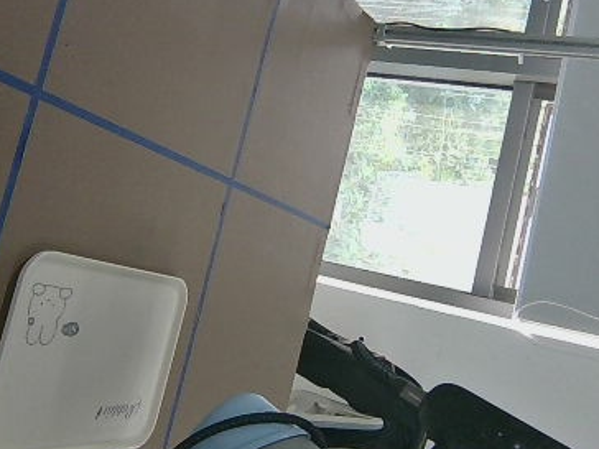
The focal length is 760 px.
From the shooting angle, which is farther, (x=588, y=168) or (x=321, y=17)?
(x=588, y=168)

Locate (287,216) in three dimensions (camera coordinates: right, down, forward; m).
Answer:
(-0.021, -0.014, 1.273)

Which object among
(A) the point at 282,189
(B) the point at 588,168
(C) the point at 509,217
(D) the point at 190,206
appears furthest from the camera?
(C) the point at 509,217

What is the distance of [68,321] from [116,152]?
19.3 cm

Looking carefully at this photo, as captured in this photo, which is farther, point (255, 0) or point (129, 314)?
point (255, 0)

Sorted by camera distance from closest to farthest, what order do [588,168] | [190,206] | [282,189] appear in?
[190,206] → [282,189] → [588,168]

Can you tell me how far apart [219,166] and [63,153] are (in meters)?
0.31

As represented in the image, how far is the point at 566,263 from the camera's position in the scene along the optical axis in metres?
2.29

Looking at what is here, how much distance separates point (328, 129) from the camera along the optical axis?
4.462 feet

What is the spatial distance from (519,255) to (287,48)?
1694 mm

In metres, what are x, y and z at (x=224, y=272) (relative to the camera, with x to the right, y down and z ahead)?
(-0.110, 0.070, 1.119)

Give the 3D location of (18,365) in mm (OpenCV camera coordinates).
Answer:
(-284, 143, 769)

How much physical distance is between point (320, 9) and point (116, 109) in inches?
20.67

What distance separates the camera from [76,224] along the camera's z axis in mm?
810

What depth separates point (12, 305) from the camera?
743 millimetres

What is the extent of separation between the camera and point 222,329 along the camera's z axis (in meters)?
1.15

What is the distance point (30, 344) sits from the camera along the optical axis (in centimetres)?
77.8

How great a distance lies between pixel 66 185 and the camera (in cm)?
78.6

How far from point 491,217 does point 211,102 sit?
6.108 feet

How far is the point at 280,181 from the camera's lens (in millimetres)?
1231

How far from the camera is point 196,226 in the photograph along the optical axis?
102.6 cm

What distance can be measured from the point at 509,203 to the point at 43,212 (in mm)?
2149
